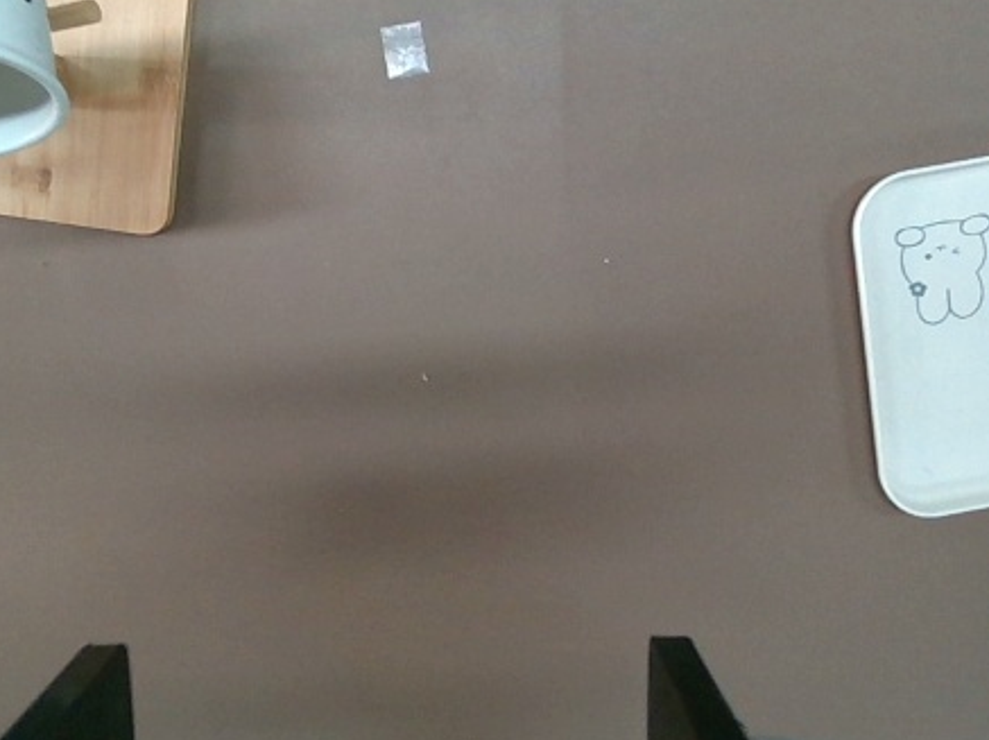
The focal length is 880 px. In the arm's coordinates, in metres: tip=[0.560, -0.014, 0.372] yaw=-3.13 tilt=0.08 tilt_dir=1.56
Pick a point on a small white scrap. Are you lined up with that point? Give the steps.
Small white scrap: pixel (406, 53)
Where the gripper would land: (434, 324)
Error right in the image ~ -0.013 m
Error up in the image ~ 0.161 m
Image right, in the arm's axes = (cos(yaw), sin(yaw)) = (cos(-3.13), sin(-3.13)) = (-1.000, -0.012)
Image up, in the arm's axes = (-sin(yaw), cos(yaw)) = (0.012, -1.000)
Move = error right * image right + error up * image up = -0.013 * (-1.000, -0.012) + 0.161 * (0.012, -1.000) = (0.015, -0.161) m
Goal = tip + move = (0.560, -0.014) + (0.015, -0.161) = (0.575, -0.175) m
Distance to move = sqrt(0.015**2 + (-0.161)**2) = 0.162 m
Lined up (within 0.02 m)? 0.162 >= 0.02, so no
